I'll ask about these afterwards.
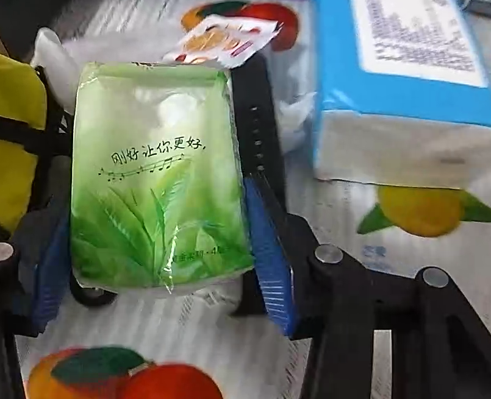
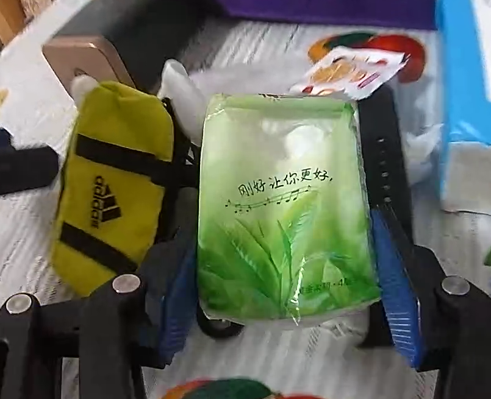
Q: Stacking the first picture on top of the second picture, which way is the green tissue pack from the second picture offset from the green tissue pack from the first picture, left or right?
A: right
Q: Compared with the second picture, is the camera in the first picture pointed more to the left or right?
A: right
